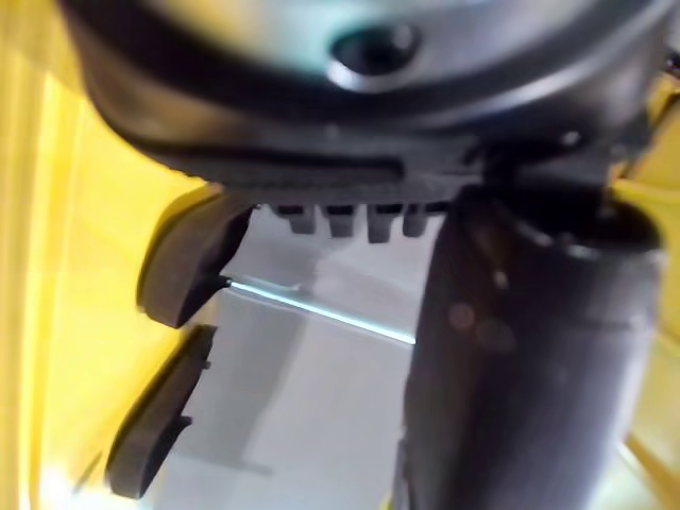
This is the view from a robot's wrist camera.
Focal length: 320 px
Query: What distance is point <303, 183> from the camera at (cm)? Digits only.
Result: 6
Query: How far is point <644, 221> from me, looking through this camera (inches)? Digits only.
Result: 2
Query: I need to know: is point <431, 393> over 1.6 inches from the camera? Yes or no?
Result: yes
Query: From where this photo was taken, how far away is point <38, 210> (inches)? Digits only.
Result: 6
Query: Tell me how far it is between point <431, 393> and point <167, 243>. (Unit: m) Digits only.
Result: 0.29
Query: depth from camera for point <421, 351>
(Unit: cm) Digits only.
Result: 7
